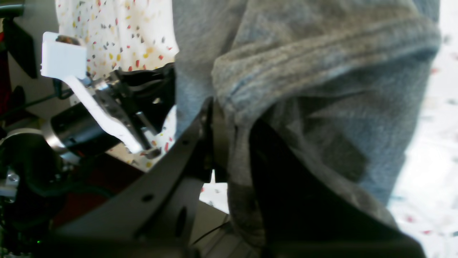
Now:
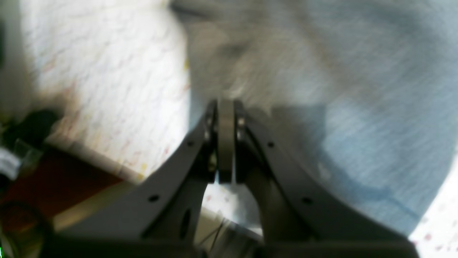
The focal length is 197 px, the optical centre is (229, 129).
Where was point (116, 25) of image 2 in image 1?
[128, 35]
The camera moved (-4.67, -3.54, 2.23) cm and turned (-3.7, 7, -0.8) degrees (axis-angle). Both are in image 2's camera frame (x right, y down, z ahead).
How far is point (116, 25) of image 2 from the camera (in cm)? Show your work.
In image 1: (128, 35)
Lens distortion: small
Corrected for the turn = (128, 35) rotated by (3.7, -7, 0.8) degrees = (93, 9)
Disparity in x = 93 - 116 = -23 px
Pixels from centre = 93 - 229 = -136 px
Depth = (focal length * move right - pixels from centre * move ahead) / disparity = (197 * (-4.67) - (-136) * 2.23) / (-23) = (-919.99 - (-303.28)) / (-23) = -616.71 / (-23) = 26.8 cm
